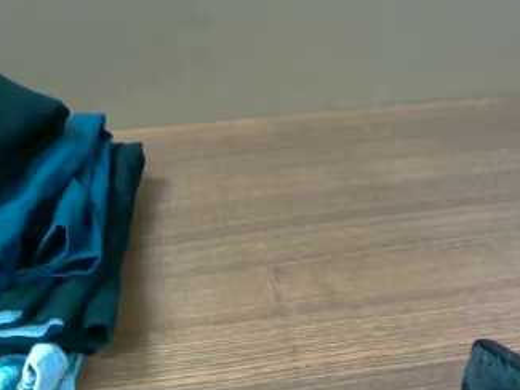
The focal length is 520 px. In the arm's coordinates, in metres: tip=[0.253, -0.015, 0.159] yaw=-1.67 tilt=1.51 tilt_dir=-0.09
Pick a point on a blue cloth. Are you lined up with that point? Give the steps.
Blue cloth: pixel (36, 229)
Going straight down, the gripper lands: below the image
Gap right in the image ≈ -0.112 m
Gap up in the image ≈ 0.188 m
Image right, in the arm's axes = (cos(yaw), sin(yaw)) = (cos(-1.67), sin(-1.67)) = (-0.099, -0.995)
Image up, in the arm's axes = (-sin(yaw), cos(yaw)) = (0.995, -0.099)
Move = gap right × image right + gap up × image up = -0.112 × (-0.099, -0.995) + 0.188 × (0.995, -0.099) = (0.198, 0.093) m
Target = tip + move = (0.253, -0.015) + (0.198, 0.093) = (0.451, 0.078) m
Distance to move = √(0.198² + 0.093²) = 0.219 m
Lined up (within 0.02 m)? 0.219 ≥ 0.02, so no
